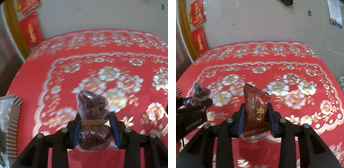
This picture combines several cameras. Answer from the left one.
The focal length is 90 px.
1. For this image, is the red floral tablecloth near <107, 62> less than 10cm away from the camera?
No.
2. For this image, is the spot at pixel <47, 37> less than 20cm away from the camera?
No.
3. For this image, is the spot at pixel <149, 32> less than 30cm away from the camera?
No.
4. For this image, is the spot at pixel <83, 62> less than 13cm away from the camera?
No.
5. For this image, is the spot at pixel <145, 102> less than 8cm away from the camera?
No.
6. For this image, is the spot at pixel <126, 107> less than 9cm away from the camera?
No.
